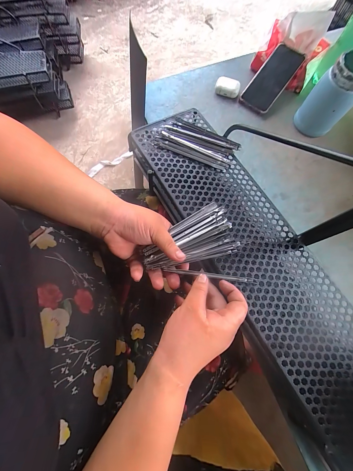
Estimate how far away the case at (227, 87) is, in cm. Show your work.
Edges: (215, 84), (239, 91)
Physical span across the line of sight ≈ 6.3 cm
Span in pixels = √((239 − 215)² + (91 − 84)²) = 25 px
Focal length ≈ 200 px
Depth = focal length × physical span ÷ span in pixels = 200 × 6.3 ÷ 25 = 50.4 cm
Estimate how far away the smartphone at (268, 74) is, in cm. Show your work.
Edges: (293, 49), (249, 108)
Physical span across the line of sight ≈ 18.5 cm
Span in pixels = √((293 − 249)² + (108 − 49)²) = 74 px
Depth = focal length × physical span ÷ span in pixels = 200 × 18.5 ÷ 74 = 50.0 cm
